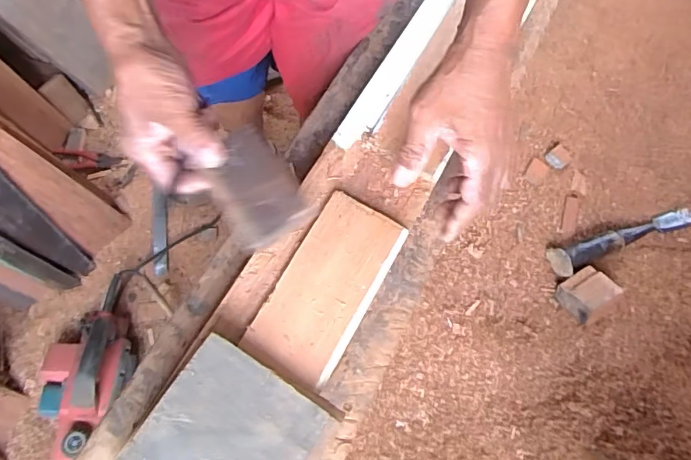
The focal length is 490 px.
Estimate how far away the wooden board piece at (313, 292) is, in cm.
39.6
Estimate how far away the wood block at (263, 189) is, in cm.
39.2
